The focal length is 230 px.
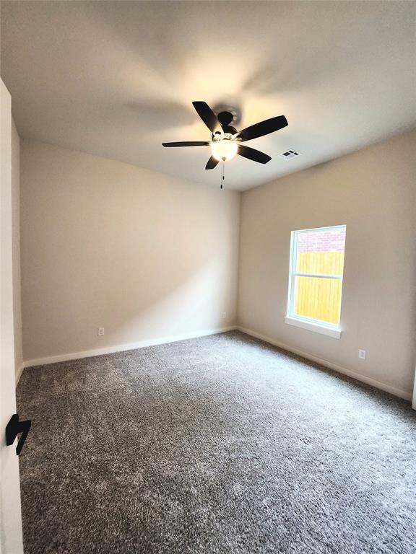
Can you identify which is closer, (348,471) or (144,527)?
(144,527)

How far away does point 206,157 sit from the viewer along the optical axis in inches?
124

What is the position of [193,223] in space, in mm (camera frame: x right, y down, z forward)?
(-252, -952, 4203)

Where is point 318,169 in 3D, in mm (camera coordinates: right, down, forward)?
(1575, -1523, 3330)

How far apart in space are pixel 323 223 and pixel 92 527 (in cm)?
368

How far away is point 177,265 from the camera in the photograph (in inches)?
161

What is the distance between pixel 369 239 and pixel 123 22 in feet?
9.93

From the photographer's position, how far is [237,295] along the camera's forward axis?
4871mm

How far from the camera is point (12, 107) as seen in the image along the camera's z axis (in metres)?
2.24

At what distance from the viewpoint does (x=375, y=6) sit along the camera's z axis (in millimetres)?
1295

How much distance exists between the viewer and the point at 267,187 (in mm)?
4145

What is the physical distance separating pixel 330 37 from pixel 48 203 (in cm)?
324

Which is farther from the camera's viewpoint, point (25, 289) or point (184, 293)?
point (184, 293)

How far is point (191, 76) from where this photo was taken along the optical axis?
70.4 inches

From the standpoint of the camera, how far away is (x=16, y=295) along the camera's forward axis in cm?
269

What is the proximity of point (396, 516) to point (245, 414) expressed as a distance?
1.13m

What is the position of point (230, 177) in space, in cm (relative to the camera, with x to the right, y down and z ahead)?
(38, -166, 391)

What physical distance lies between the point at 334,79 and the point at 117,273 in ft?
10.7

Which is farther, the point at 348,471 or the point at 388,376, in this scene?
the point at 388,376

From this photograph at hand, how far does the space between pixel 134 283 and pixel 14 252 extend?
1.52m

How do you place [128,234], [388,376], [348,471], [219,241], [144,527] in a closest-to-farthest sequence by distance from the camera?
[144,527]
[348,471]
[388,376]
[128,234]
[219,241]

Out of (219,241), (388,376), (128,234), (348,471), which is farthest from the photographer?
(219,241)

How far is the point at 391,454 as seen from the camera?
5.85 feet
